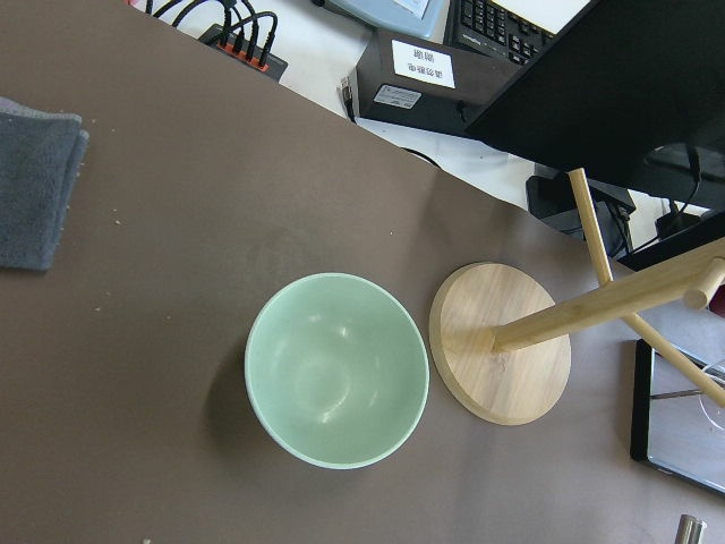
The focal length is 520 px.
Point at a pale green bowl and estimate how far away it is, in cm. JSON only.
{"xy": [335, 365], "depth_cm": 40.5}
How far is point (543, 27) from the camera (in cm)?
84.6
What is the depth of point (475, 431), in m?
0.45
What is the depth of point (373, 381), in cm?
40.2
